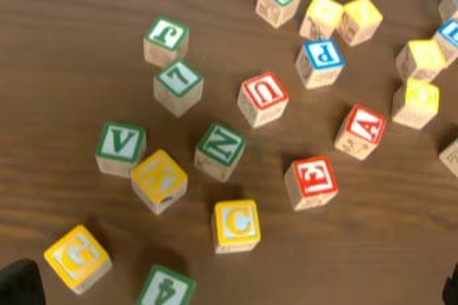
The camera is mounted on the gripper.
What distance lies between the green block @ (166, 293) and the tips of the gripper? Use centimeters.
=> 20.9
